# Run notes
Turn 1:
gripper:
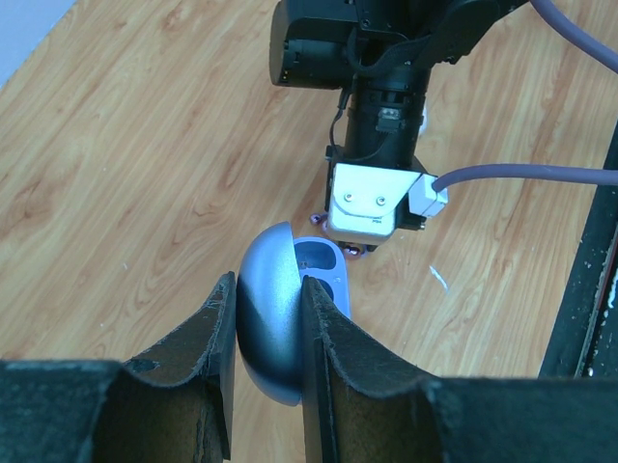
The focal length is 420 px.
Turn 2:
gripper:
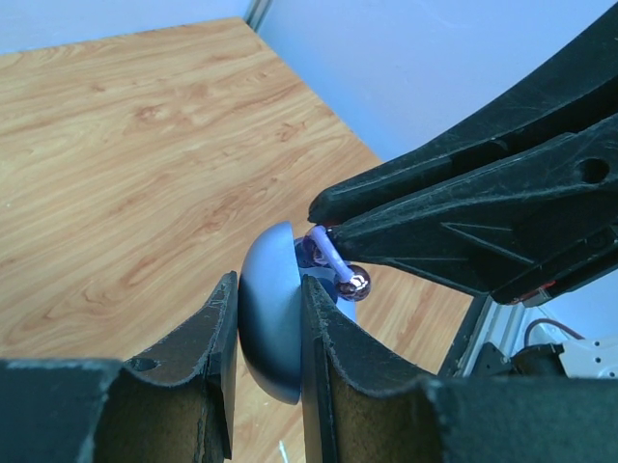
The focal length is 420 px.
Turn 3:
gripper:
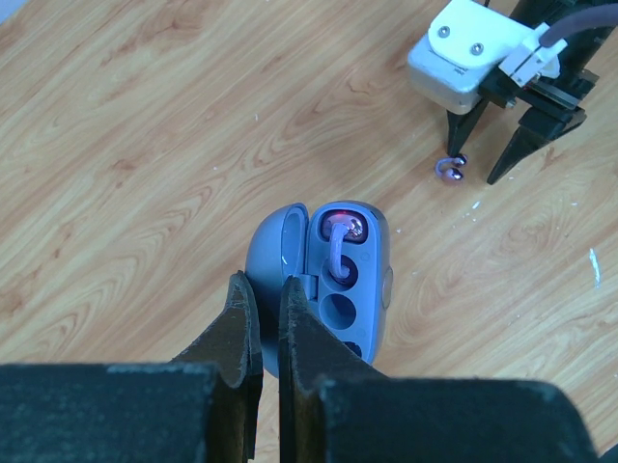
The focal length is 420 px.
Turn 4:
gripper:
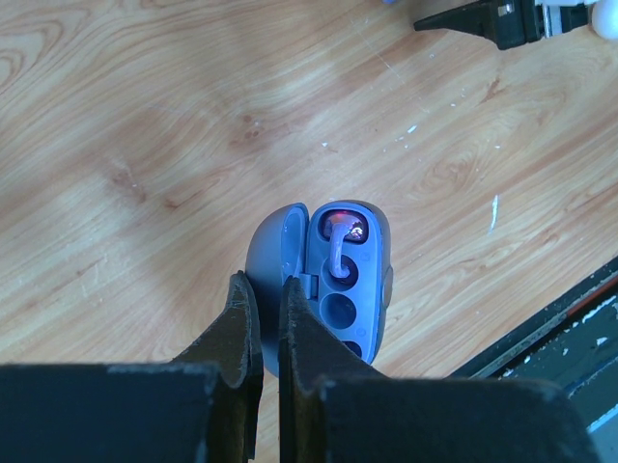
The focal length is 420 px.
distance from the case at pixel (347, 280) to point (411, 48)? Approximately 23.4 centimetres.
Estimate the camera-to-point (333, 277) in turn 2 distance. Approximately 14.2 centimetres.
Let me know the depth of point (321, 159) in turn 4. Approximately 30.5 centimetres.
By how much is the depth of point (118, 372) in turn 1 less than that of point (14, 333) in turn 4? 22.5 centimetres.
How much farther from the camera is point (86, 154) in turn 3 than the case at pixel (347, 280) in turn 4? 28.2 centimetres.
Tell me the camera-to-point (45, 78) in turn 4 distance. Approximately 24.0 centimetres.
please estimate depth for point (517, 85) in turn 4 Approximately 34.3 centimetres.
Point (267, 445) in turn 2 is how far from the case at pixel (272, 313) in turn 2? Approximately 35.8 centimetres.
